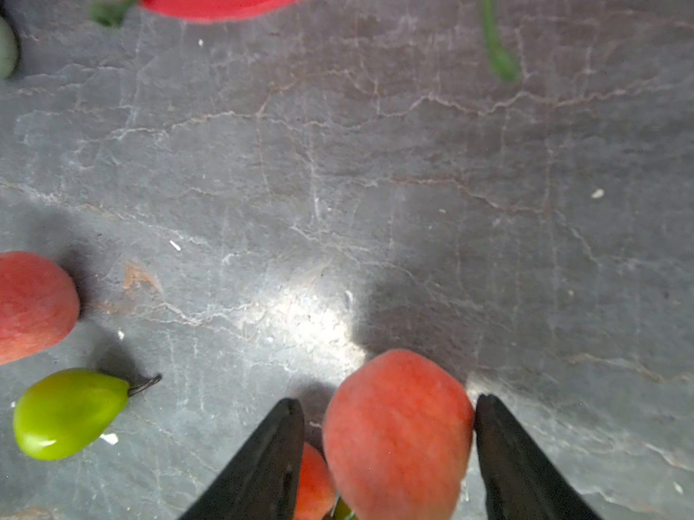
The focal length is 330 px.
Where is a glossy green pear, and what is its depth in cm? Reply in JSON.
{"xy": [65, 409], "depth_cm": 12.8}
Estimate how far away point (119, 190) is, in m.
0.134
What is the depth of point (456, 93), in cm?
9.8
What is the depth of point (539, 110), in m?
0.093
